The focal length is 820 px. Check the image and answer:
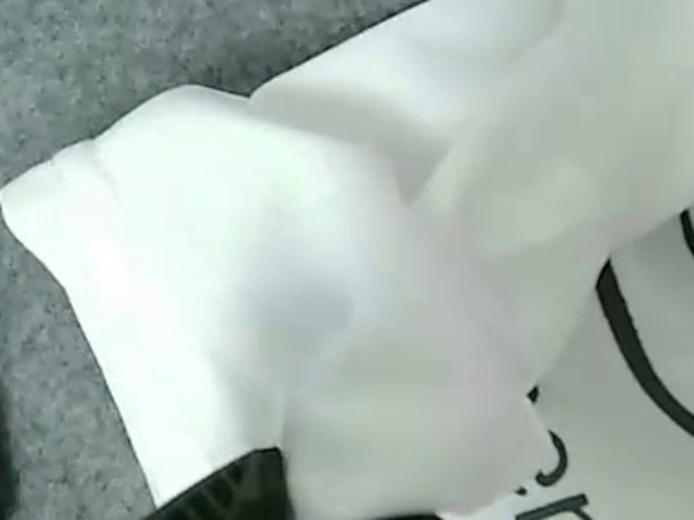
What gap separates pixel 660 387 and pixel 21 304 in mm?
129

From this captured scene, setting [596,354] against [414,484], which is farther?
[596,354]

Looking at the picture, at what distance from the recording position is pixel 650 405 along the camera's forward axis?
13.5 centimetres

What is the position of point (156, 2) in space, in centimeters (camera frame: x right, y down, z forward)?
(-3.8, -5.1, 17.1)

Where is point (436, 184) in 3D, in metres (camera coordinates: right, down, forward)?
(0.014, -0.012, 0.131)

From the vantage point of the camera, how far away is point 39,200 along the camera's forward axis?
15.0 cm

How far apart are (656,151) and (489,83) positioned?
1.12 inches

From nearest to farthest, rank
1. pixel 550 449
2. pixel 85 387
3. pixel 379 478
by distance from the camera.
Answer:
pixel 379 478
pixel 550 449
pixel 85 387

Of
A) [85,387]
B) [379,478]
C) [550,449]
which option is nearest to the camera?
[379,478]

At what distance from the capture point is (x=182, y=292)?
144 millimetres

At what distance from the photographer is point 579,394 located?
0.449ft

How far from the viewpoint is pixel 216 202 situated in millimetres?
140

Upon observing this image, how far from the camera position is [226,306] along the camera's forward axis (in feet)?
0.462

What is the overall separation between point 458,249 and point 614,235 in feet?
0.081

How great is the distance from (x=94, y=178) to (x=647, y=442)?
10.4cm

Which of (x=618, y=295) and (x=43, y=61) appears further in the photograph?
(x=43, y=61)

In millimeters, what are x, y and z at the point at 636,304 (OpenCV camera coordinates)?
(47, 7, 135)

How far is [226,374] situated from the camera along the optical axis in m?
0.142

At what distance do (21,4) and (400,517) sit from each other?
0.442 ft

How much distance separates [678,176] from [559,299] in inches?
1.01

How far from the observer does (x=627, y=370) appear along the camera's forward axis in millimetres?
136

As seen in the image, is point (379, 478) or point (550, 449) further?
point (550, 449)

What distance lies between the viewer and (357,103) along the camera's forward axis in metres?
0.141
